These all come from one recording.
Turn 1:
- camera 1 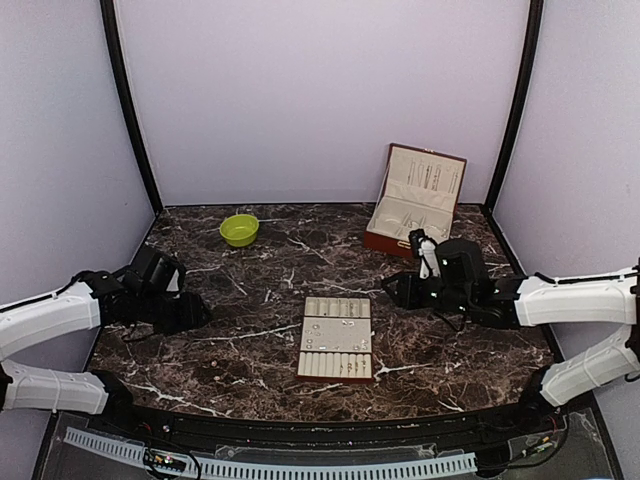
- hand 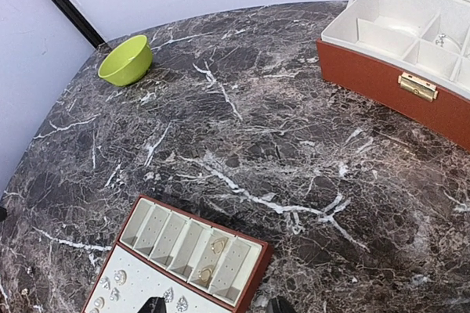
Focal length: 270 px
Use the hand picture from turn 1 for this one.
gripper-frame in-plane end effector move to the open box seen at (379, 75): right by 15.6 cm, then up by 8.0 cm
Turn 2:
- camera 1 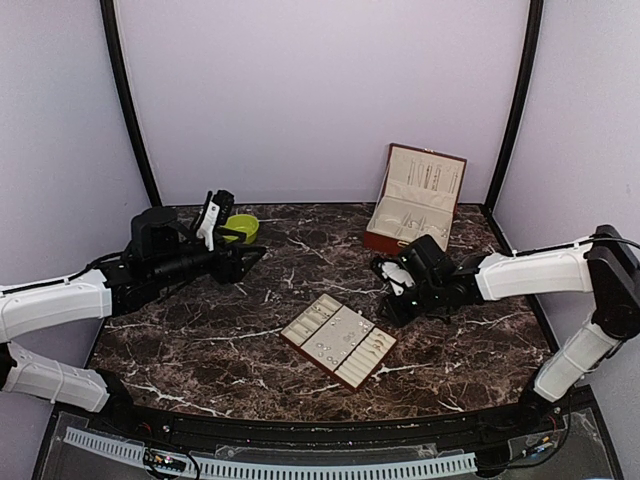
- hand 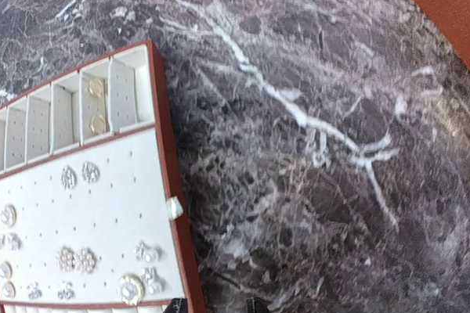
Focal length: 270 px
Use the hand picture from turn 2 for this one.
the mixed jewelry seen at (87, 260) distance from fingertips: 7.8 cm
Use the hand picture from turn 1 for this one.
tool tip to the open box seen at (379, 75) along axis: 17.0 cm
